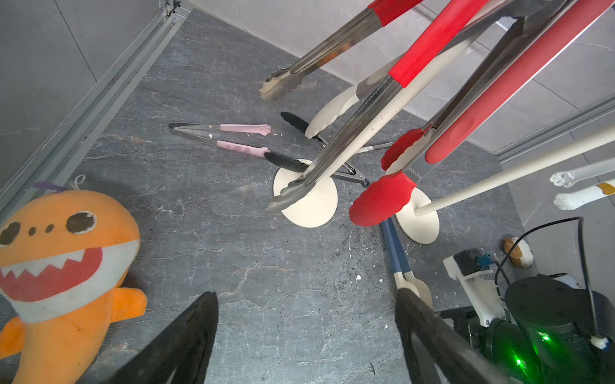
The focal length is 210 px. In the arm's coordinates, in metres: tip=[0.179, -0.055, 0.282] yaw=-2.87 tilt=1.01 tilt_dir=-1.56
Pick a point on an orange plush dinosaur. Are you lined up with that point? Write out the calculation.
Orange plush dinosaur: at (62, 266)
Going straight down, the gripper lands at: (238, 305)
Offset right in the image ≈ -0.176 m
Offset up in the image ≈ 0.031 m
Image right, in the arm's axes = (cos(yaw), sin(yaw)) = (cos(-2.87), sin(-2.87)) = (-0.963, -0.268)
Image up, in the arm's axes = (-sin(yaw), cos(yaw)) = (0.268, -0.963)
Move = offset right · image right + offset up · image up = -0.176 · (-0.963, -0.268) + 0.031 · (0.268, -0.963) = (0.178, 0.017) m
Target = tip + move = (0.179, -0.055) + (0.178, 0.017) = (0.357, -0.038) m
Length of the move = √(0.178² + 0.017²) = 0.179 m
Lined up (within 0.02 m)? 0.179 ≥ 0.02, so no
